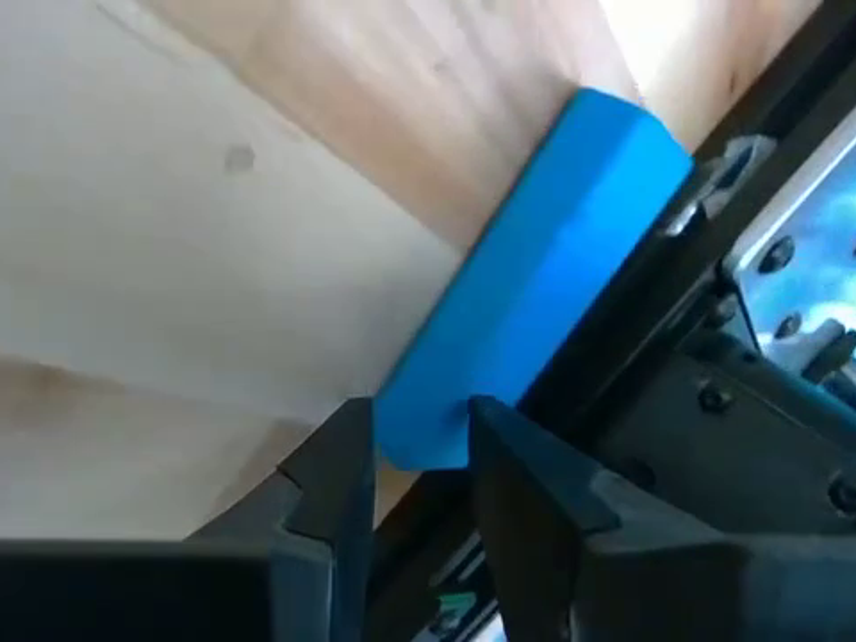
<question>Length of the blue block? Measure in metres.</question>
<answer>0.079 m</answer>
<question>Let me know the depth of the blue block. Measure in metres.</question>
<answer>0.098 m</answer>
